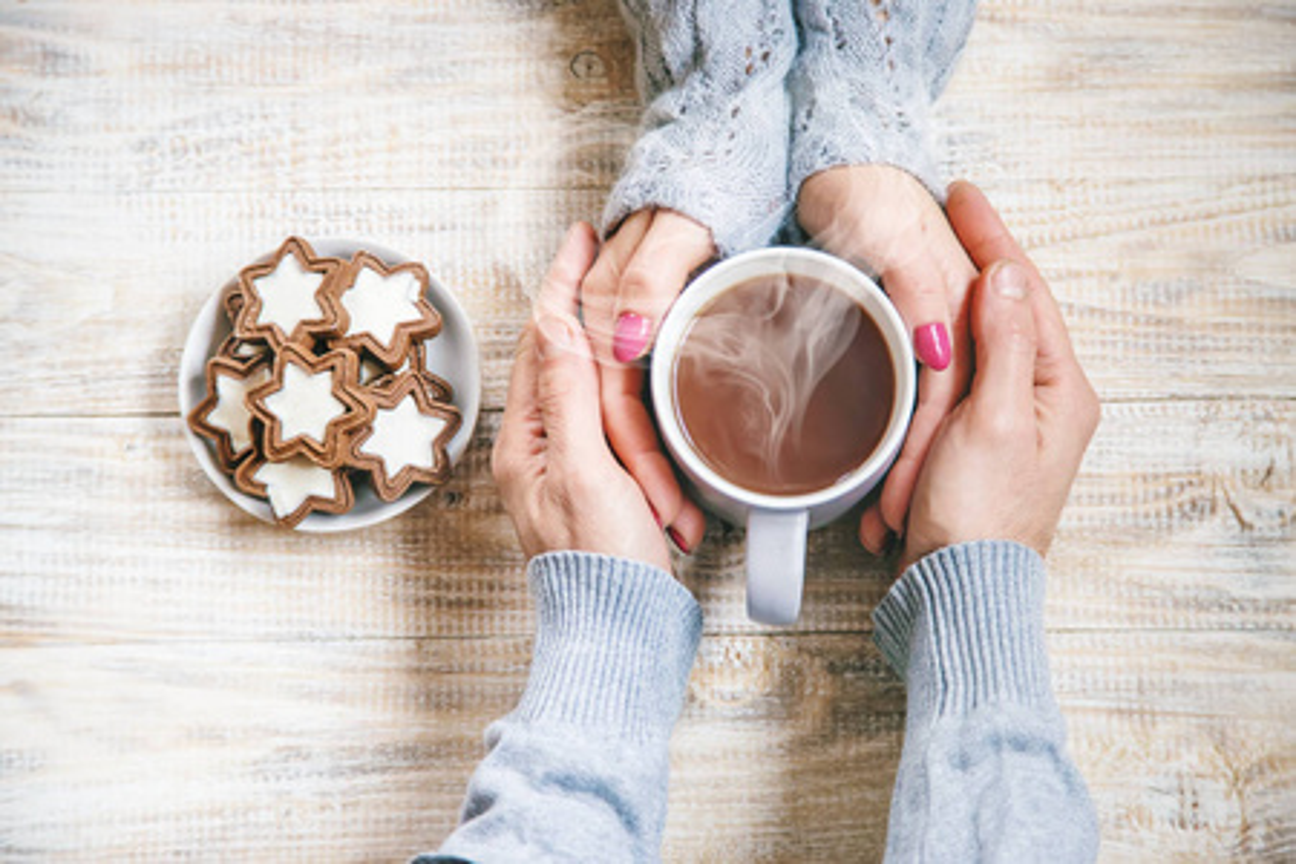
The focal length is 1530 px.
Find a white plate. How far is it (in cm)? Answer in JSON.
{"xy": [439, 361], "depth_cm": 57.8}
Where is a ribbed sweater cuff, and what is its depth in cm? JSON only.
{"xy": [609, 646], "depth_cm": 52.8}
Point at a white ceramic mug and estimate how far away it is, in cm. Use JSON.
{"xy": [761, 508], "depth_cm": 49.1}
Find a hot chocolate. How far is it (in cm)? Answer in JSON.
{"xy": [784, 384], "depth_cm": 52.7}
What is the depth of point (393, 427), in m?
0.551
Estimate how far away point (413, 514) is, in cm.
58.4
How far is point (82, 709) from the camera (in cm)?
58.3
